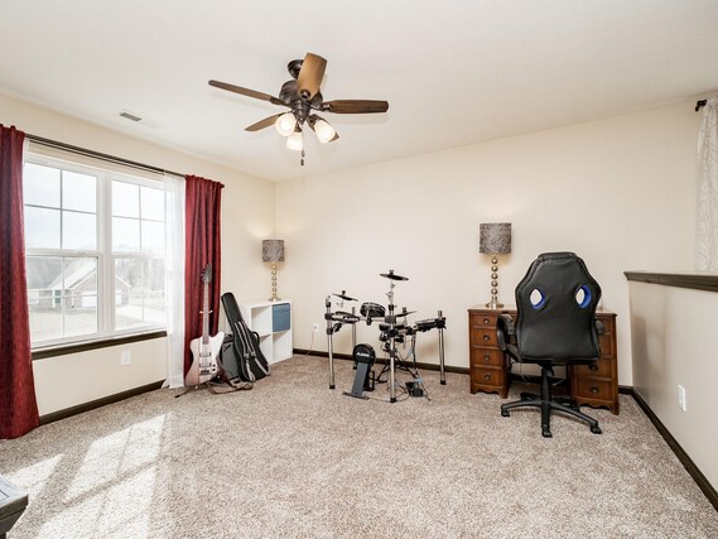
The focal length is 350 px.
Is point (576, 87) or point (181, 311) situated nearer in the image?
point (576, 87)

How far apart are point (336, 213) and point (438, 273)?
60.7 inches

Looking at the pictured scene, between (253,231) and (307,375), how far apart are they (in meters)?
2.02

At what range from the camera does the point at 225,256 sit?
421 centimetres

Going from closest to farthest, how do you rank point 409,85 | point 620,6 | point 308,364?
point 620,6, point 409,85, point 308,364

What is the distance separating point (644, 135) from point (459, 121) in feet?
5.08

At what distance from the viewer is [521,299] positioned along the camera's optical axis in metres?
2.41

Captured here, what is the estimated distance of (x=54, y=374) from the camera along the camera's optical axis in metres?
2.69

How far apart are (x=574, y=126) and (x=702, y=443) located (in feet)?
8.84

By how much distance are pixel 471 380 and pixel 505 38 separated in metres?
2.58

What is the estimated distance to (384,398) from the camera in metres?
3.08

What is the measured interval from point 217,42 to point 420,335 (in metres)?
3.27

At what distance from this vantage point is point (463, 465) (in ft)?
6.63

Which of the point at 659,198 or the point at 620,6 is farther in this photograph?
the point at 659,198

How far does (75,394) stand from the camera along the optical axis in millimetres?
2797

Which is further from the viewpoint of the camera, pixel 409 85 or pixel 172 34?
pixel 409 85

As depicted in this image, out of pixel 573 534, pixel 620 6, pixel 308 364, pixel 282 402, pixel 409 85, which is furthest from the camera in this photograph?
pixel 308 364

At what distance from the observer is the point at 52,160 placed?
9.16 feet

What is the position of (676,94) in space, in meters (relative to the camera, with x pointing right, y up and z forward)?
(2.43, 1.34, 2.76)

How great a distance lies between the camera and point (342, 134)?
3.41 metres

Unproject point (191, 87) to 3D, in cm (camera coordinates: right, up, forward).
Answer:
(-120, 129, 249)

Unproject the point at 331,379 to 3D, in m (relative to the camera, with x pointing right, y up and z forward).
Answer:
(-0.27, -1.05, 3.38)

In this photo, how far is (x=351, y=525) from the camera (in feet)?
5.06
